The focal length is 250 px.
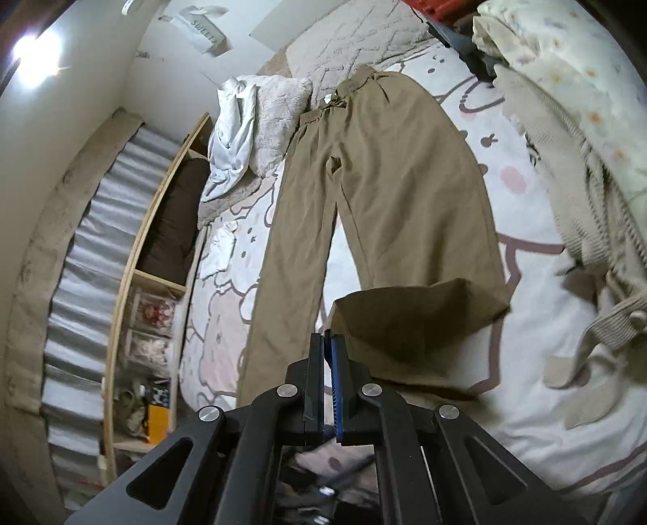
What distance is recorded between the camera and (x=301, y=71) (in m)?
0.633

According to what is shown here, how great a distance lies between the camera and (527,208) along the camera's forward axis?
196mm

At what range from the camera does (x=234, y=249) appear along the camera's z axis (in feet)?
2.460

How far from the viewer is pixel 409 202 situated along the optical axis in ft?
1.063

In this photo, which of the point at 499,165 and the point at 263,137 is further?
the point at 263,137

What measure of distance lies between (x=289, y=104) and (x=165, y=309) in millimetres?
887

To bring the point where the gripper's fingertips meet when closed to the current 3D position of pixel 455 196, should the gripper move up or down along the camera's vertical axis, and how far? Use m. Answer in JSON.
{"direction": "up", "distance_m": 0.136}

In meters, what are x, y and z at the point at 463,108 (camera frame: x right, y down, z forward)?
(0.225, -0.274, 0.295)

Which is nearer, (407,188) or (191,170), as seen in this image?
(407,188)

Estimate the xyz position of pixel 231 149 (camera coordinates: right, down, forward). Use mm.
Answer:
(-323, -432, 734)

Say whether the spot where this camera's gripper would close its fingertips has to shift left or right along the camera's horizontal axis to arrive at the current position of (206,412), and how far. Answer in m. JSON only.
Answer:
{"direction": "left", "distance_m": 0.038}

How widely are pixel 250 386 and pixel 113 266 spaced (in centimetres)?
95.8

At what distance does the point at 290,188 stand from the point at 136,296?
0.731 metres

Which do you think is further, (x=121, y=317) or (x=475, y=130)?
(x=121, y=317)

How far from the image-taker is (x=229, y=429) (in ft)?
0.201

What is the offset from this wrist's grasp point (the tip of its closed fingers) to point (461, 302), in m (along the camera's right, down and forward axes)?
(0.124, -0.012, 0.078)

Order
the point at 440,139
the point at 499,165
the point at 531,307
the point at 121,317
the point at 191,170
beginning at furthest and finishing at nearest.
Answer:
the point at 191,170
the point at 121,317
the point at 440,139
the point at 499,165
the point at 531,307

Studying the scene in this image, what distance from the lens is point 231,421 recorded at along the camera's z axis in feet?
0.212

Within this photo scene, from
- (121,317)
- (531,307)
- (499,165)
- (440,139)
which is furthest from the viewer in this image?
(121,317)

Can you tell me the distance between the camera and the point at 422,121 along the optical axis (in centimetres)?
35.5

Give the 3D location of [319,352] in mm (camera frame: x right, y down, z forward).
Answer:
(-3, 33, 105)

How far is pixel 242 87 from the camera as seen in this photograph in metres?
0.642

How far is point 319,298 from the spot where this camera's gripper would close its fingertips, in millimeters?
259

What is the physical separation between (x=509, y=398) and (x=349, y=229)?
32.5 centimetres

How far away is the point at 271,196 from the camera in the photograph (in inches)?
27.28

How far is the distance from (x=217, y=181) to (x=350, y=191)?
661 millimetres

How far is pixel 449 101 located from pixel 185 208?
1068mm
